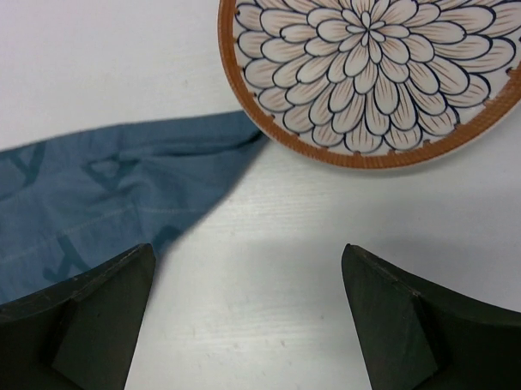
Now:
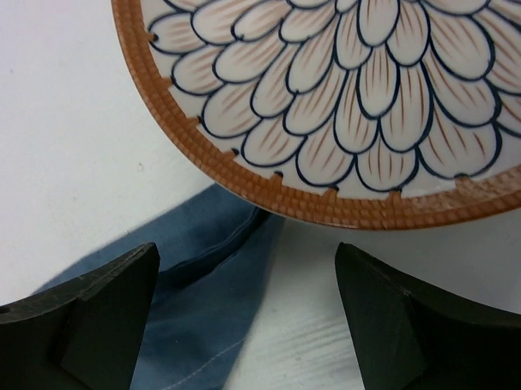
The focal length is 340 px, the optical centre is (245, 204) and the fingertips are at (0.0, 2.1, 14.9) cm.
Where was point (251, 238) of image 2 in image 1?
[242, 147]
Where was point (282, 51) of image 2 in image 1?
[302, 56]
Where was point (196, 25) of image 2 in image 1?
[263, 18]
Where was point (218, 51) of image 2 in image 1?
[268, 38]
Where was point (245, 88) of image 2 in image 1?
[273, 65]
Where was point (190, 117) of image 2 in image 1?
[239, 65]
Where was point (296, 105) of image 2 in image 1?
[296, 87]
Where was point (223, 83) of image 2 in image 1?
[263, 57]
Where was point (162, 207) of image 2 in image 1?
[189, 114]
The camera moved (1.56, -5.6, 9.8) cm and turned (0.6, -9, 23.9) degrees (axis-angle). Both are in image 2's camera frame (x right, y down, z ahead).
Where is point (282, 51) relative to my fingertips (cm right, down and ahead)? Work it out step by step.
Match in image 1: (302, 56)
Lens distortion: small
Without the rotation = (302, 56) rotated by (-0.6, 9, -23.9) degrees = (290, 35)
Disparity in y = 35 - 51 = -16 px
Pixels from centre = 35 - 204 = -169 px
Depth = (focal length · move down - pixels from centre · move ahead) / disparity = (340 · (-5.6) - (-169) · 9.8) / (-16) = (-1904 - (-1656.2)) / (-16) = -247.8 / (-16) = 15.5 cm
Right of the camera = (x - centre x) · depth / focal length = (282 - 245) · 15.5 / 340 = 1.7 cm
Down from the camera = (y - centre y) · depth / focal length = (51 - 204) · 15.5 / 340 = -7.0 cm
From the fingertips = (right, down, depth) - fingertips = (1.7, -7.0, 15.5) - (0.0, 2.1, 14.9) = (1.7, -9.1, 0.6) cm
Would closing now pinch that exact spot? no
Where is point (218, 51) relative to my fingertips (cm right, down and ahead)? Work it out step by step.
Match in image 1: (268, 38)
Lens distortion: small
Without the rotation = (268, 38) rotated by (-0.6, 9, -23.9) degrees = (251, 35)
Disparity in x = 251 - 218 = 33 px
Pixels from centre = 251 - 245 = 6 px
Depth = (focal length · move right - pixels from centre · move ahead) / disparity = (340 · 1.56 - 6 · 9.8) / 33 = (530.4 - 58.8) / 33 = 471.6 / 33 = 14.3 cm
Right of the camera = (x - centre x) · depth / focal length = (218 - 245) · 14.3 / 340 = -1.1 cm
Down from the camera = (y - centre y) · depth / focal length = (51 - 204) · 14.3 / 340 = -6.4 cm
From the fingertips = (right, down, depth) - fingertips = (-1.1, -6.4, 14.3) - (0.0, 2.1, 14.9) = (-1.1, -8.5, -0.6) cm
Would closing now pinch that exact spot? no
